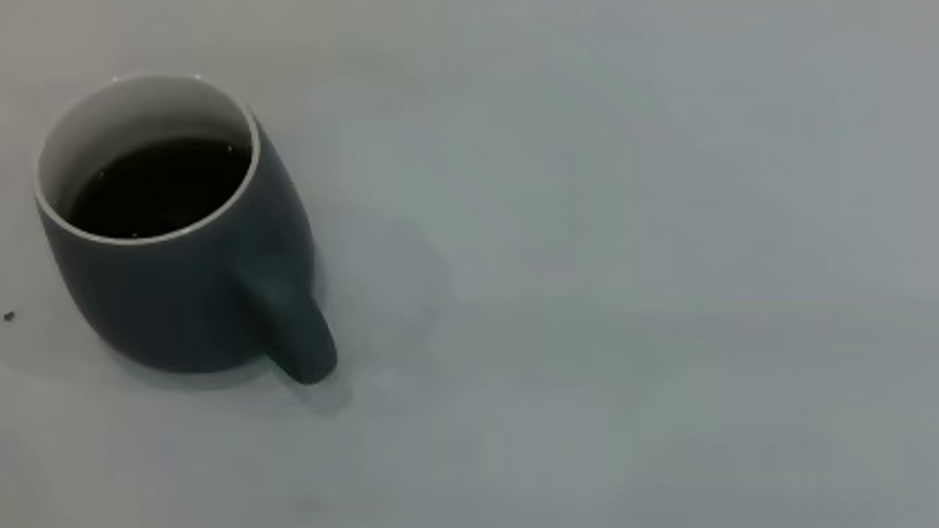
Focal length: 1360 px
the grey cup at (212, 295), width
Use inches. 3.6 in.
